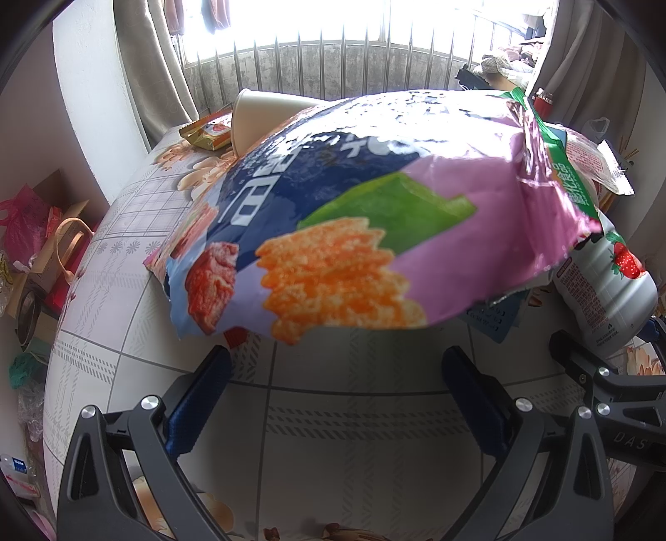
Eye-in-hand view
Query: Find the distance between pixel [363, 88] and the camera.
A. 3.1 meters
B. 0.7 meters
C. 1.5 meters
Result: C.
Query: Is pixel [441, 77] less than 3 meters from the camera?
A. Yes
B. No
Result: A.
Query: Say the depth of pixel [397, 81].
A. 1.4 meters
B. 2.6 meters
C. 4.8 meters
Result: A.
